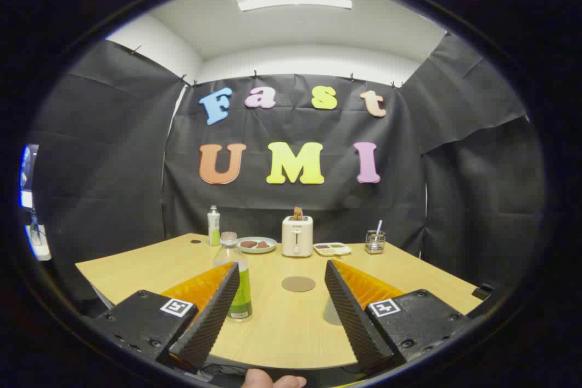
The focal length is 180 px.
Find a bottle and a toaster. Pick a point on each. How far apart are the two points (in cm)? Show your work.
Bottle: pixel (243, 290), depth ≈ 24.3 cm
Toaster: pixel (297, 236), depth ≈ 66.1 cm
Gap in the image plane ≈ 11.4 cm
Depth gap = 66.1 − 24.3 = 41.8 cm
Straight-line distance = √(gap in the image plane² + depth gap²) = √(11.4² + 41.8²) = 43.3 cm
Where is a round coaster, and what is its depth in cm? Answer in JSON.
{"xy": [298, 283], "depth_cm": 41.5}
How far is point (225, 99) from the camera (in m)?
1.034
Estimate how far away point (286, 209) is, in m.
0.966
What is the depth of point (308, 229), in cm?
66.5
